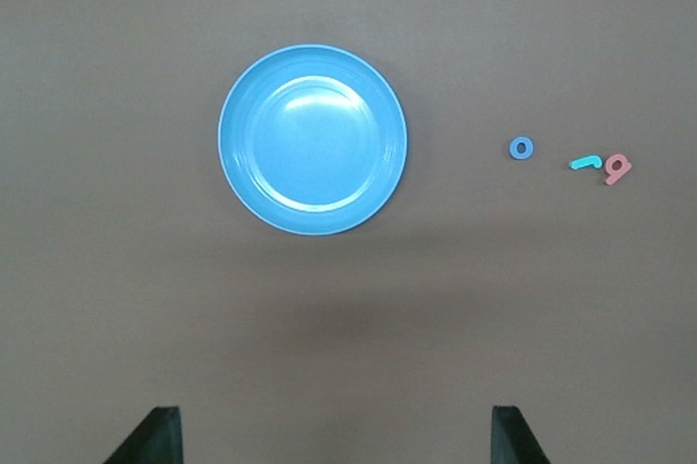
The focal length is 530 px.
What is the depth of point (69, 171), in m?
0.577
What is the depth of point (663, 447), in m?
0.637
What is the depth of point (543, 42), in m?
0.551
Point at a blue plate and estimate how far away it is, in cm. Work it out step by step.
Location: (311, 118)
Opposite edges: (312, 45), (312, 234)
Span in pixels = 234 - 45 = 189 px
Physical span ≈ 19.7 cm
Depth = focal length * physical span / span in pixels = 530 * 19.7 / 189 = 55.2 cm
